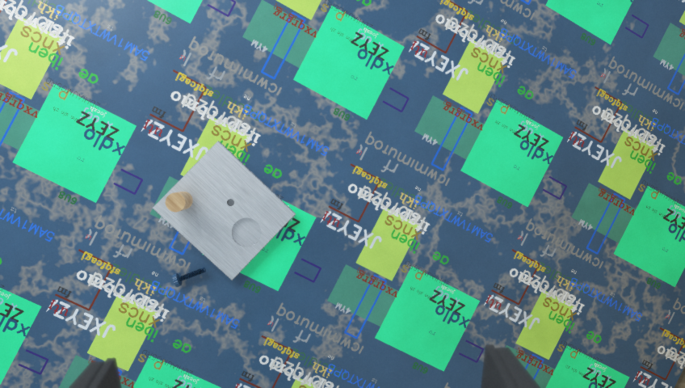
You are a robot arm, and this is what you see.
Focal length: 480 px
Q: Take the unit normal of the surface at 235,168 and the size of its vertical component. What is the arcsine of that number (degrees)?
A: 90
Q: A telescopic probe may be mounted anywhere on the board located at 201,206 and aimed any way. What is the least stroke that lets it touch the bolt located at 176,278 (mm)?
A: 9
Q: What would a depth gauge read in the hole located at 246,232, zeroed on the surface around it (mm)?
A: 4
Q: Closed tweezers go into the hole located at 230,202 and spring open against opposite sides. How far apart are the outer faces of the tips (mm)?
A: 7
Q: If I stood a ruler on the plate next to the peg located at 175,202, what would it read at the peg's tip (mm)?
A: 31
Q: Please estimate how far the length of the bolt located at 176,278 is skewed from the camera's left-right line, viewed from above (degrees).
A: 20
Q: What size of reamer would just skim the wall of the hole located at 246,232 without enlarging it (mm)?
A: 27
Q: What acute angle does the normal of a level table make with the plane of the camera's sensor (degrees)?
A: 83
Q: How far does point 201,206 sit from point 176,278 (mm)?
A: 69
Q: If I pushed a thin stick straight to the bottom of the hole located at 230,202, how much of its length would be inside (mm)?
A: 7
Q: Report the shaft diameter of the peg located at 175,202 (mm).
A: 16
